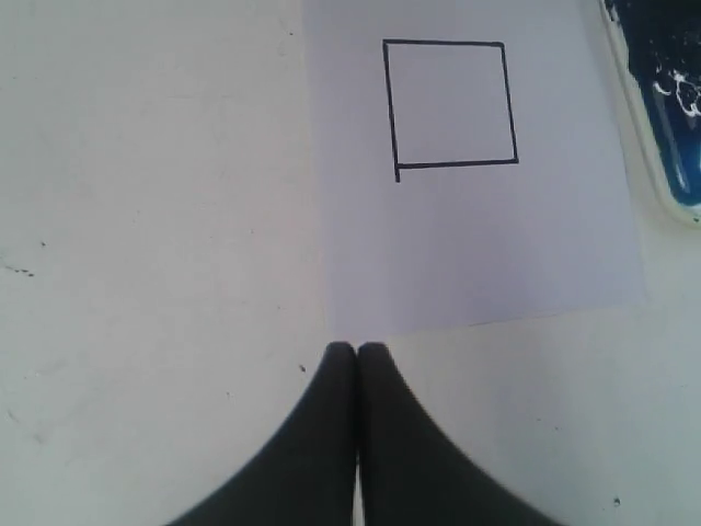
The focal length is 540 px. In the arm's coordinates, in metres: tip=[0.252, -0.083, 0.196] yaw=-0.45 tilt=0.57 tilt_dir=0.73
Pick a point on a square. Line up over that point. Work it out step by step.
Square: at (450, 105)
Spot straight below the gripper: (273, 350)
Gap right in the image ≈ 0.104 m
Gap up in the image ≈ 0.147 m
Image right, in the arm's axes = (cos(yaw), sin(yaw)) = (cos(-0.45), sin(-0.45)) = (0.900, -0.435)
Image up, in the arm's axes = (-sin(yaw), cos(yaw)) = (0.435, 0.900)
Move = gap right × image right + gap up × image up = 0.104 × (0.900, -0.435) + 0.147 × (0.435, 0.900) = (0.158, 0.087) m
New position = tip + move = (0.252, -0.083) + (0.158, 0.087) = (0.410, 0.004) m
Distance to move = √(0.158² + 0.087²) = 0.180 m
Lined up before moving (within 0.02 m)? 0.180 ≥ 0.02, so no
